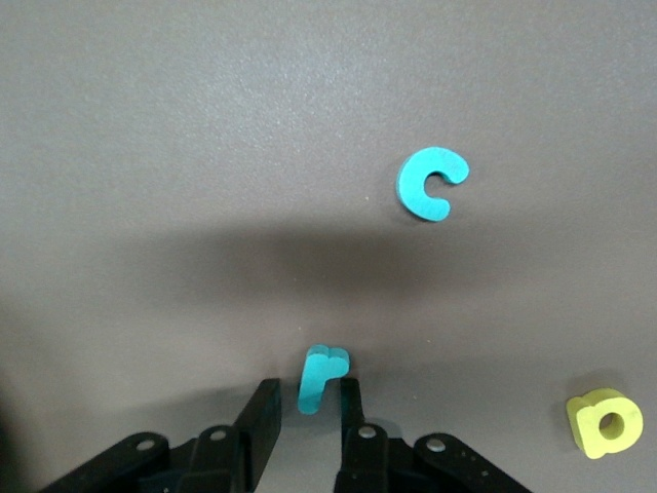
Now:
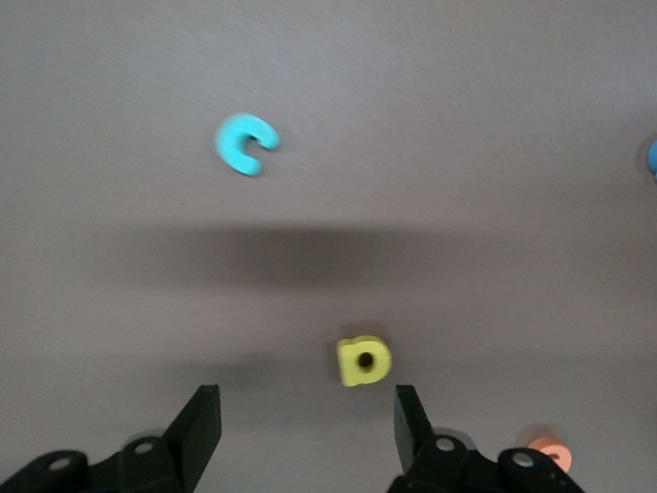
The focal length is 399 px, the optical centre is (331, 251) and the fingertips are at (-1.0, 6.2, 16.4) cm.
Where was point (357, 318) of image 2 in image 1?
[588, 369]
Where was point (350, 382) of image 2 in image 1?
[595, 453]
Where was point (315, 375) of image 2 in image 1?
[543, 447]
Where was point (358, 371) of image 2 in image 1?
[602, 438]
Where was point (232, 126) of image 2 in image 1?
[418, 164]
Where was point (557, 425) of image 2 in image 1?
out of view
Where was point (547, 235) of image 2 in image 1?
out of view
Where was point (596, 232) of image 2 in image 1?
out of view
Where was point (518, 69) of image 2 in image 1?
out of view
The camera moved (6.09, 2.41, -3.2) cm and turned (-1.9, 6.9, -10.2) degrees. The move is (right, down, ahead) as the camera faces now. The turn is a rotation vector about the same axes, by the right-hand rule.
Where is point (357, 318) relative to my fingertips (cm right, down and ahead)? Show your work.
Same point in image 1: (588, 369)
Lens distortion: small
Corrected for the turn = (588, 369) rotated by (1.9, -6.9, 10.2) degrees = (501, 384)
Disparity in x = 501 - 357 = 144 px
Pixels from centre = 501 - 331 = 170 px
Depth = (focal length × move right - pixels from centre × move ahead) / disparity = (399 × 6.09 - 170 × (-3.2)) / 144 = (2429.91 - (-544)) / 144 = 2973.91 / 144 = 20.7 cm
Right of the camera = (x - centre x) × depth / focal length = (357 - 331) × 20.7 / 399 = 1.3 cm
Down from the camera = (y - centre y) × depth / focal length = (318 - 251) × 20.7 / 399 = 3.5 cm
Offset = (right, down, depth) - fingertips = (1.3, 3.5, 20.7) - (-1.0, 6.2, 16.4) = (2.3, -2.7, 4.3) cm
Is that point where the fingertips would close? no
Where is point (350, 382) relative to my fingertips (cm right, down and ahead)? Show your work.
Same point in image 1: (595, 453)
Lens distortion: small
Corrected for the turn = (595, 453) rotated by (1.9, -6.9, 10.2) degrees = (493, 461)
Disparity in x = 493 - 350 = 143 px
Pixels from centre = 493 - 331 = 162 px
Depth = (focal length × move right - pixels from centre × move ahead) / disparity = (399 × 6.09 - 162 × (-3.2)) / 143 = (2429.91 - (-518.4)) / 143 = 2948.31 / 143 = 20.6 cm
Right of the camera = (x - centre x) × depth / focal length = (350 - 331) × 20.6 / 399 = 1.0 cm
Down from the camera = (y - centre y) × depth / focal length = (382 - 251) × 20.6 / 399 = 6.8 cm
Offset = (right, down, depth) - fingertips = (1.0, 6.8, 20.6) - (-1.0, 6.2, 16.4) = (2.0, 0.6, 4.2) cm
Is that point where the fingertips would close? no
